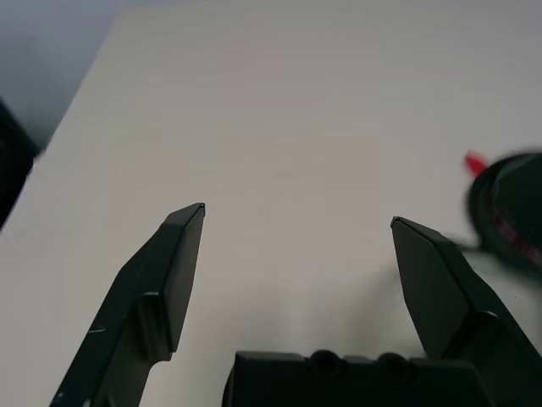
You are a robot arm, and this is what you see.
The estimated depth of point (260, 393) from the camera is 55 mm.
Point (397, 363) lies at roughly 61 mm from the camera.
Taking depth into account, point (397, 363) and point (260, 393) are 26 mm apart.
